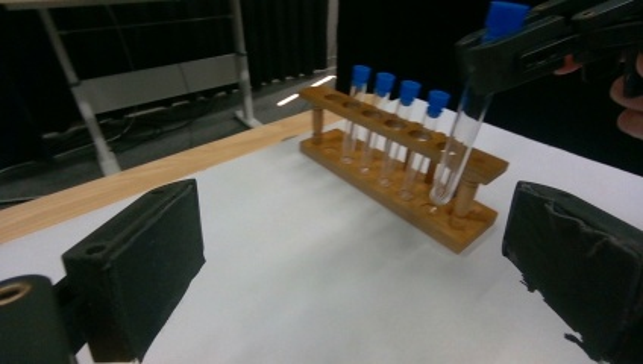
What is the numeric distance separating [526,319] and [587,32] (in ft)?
0.661

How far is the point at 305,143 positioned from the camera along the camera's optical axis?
0.436 m

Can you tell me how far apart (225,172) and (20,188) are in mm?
1549

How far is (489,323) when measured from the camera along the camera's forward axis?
0.797 feet

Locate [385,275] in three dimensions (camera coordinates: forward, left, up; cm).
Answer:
(27.8, -5.4, -7.8)

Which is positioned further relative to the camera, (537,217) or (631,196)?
(631,196)

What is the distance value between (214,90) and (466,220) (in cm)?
217.5

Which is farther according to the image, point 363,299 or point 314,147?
point 314,147

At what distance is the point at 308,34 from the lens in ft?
8.201

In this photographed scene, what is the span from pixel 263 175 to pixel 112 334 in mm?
342

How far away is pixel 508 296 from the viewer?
26.1 cm

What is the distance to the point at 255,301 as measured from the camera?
0.257 m

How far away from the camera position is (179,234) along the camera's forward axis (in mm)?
79

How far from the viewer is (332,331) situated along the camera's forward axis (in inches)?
9.32

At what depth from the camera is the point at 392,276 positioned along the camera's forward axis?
0.277 metres

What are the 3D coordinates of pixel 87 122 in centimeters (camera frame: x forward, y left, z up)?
(141.1, 101.2, 26.2)

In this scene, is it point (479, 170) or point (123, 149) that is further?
point (123, 149)
